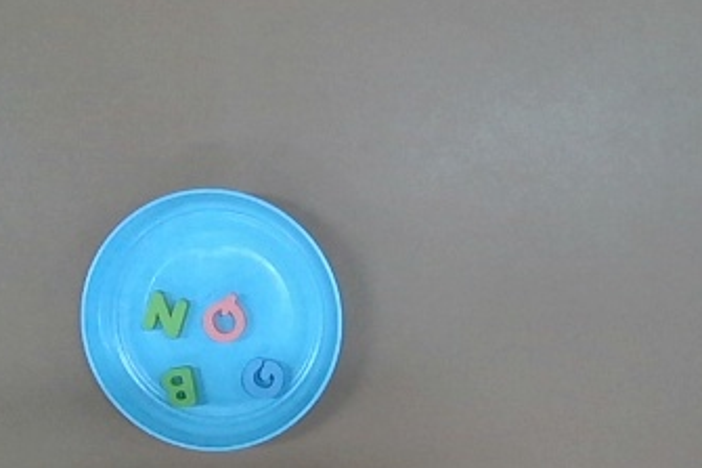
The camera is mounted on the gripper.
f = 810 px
how wide would u say the blue plate is
(Unit: cm) Number only.
20
